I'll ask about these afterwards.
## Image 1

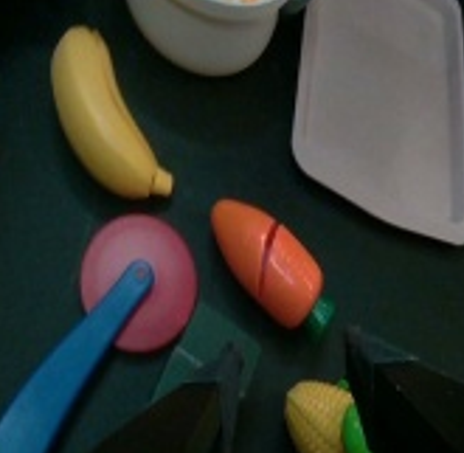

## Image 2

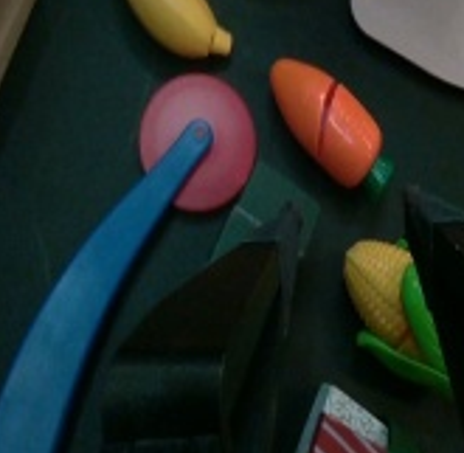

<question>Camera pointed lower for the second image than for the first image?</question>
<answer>yes</answer>
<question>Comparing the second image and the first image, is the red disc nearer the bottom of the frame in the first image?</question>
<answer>yes</answer>
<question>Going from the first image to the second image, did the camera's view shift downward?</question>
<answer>yes</answer>
